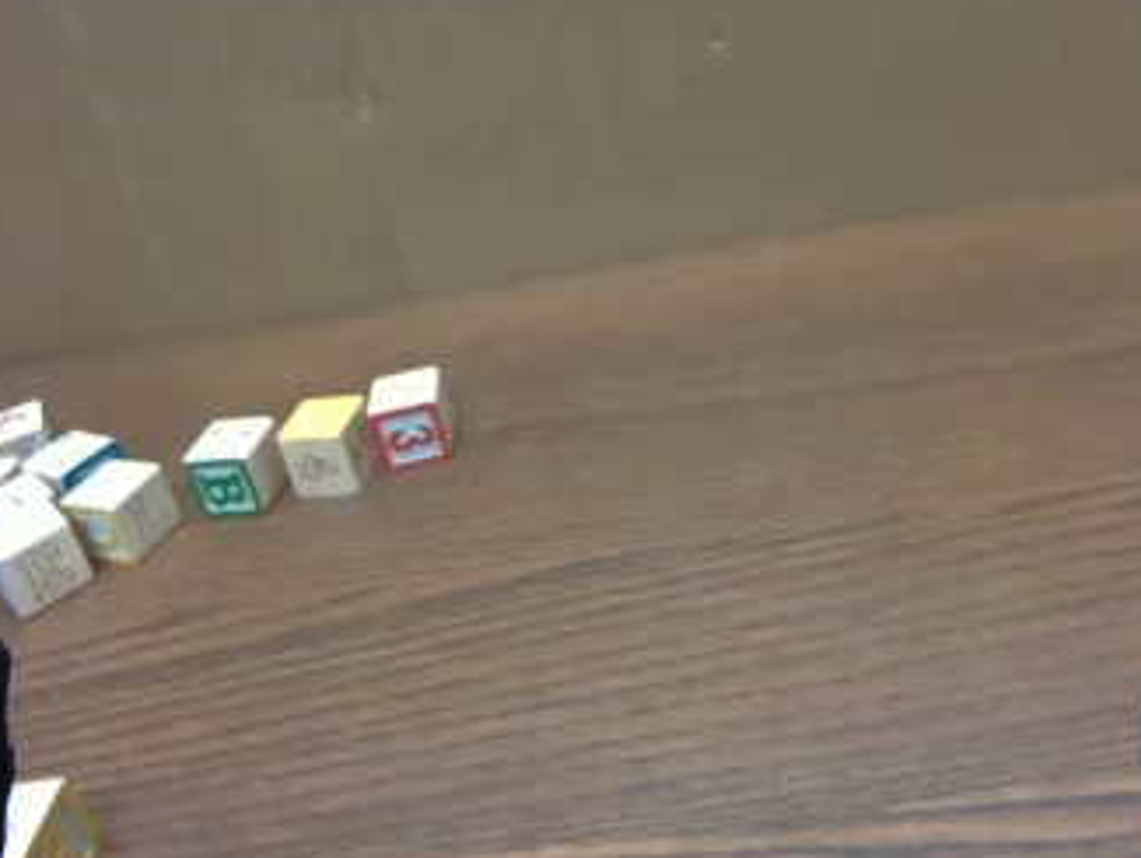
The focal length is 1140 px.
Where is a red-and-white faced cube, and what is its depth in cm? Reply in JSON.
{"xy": [414, 418], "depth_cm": 48.0}
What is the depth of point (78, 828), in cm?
32.5
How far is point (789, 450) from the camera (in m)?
0.45
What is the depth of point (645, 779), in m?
0.32
